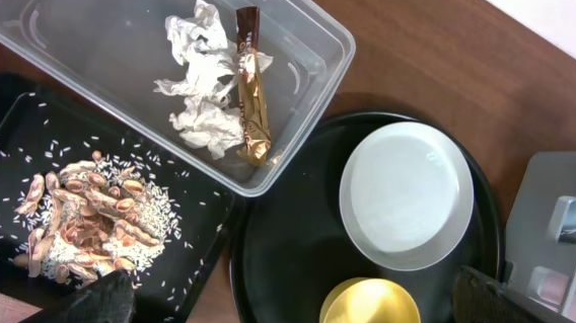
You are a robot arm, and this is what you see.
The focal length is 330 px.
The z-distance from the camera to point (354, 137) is 42 centimetres.
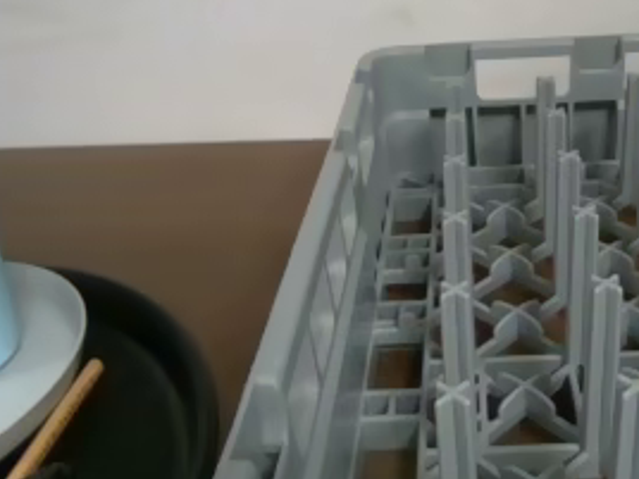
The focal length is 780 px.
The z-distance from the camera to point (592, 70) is 46 centimetres.
